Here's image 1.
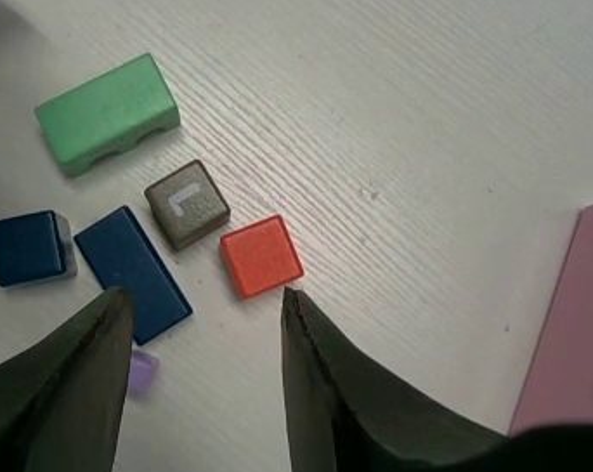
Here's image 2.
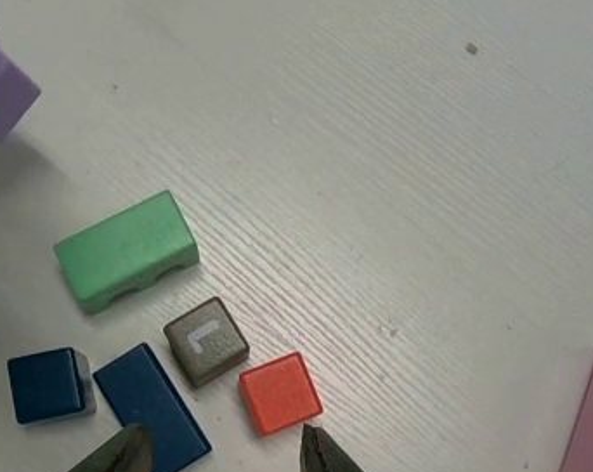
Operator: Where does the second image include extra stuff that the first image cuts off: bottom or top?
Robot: top
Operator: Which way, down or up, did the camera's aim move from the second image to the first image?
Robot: down
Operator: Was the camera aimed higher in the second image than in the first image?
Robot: yes
